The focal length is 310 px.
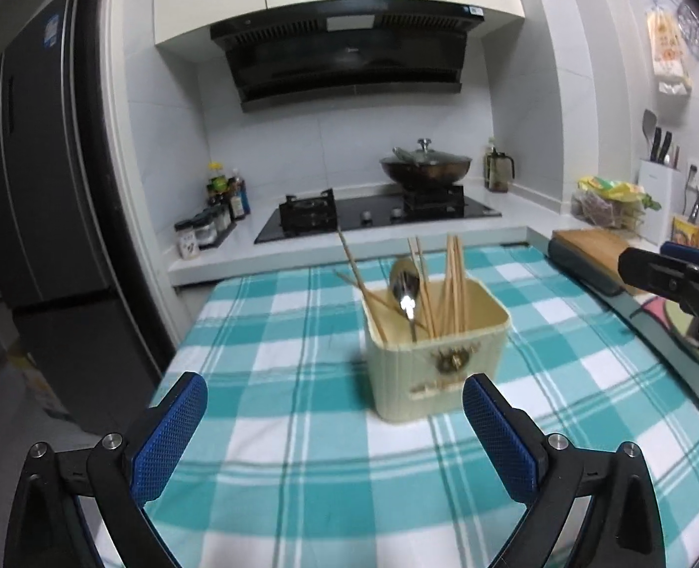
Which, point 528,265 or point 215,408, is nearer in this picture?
point 215,408

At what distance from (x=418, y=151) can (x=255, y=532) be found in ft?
3.476

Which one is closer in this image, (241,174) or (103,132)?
(103,132)

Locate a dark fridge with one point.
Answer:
[28,197]

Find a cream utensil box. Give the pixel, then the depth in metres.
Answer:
(438,352), 0.293 metres

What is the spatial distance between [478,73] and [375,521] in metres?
1.519

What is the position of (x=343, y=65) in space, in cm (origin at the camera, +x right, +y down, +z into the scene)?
(-0.9, -78.1, 89.7)

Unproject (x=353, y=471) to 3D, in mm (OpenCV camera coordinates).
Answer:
(7, 204, 291)

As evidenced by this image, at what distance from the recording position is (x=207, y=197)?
1.070 meters

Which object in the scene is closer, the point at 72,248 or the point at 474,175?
the point at 72,248

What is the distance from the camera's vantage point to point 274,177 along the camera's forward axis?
1.206 metres

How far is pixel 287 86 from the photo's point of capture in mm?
951

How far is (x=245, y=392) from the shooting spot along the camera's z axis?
411 mm

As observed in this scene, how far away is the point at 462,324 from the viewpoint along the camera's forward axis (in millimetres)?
393

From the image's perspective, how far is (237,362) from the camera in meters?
0.476

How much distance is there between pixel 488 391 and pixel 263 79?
116.6 cm

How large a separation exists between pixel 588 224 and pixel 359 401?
889mm

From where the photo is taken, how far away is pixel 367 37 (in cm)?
80.9

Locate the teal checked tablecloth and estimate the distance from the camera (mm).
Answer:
[286,406], 383 mm

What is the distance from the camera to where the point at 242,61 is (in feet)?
2.653

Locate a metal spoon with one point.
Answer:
(405,287)
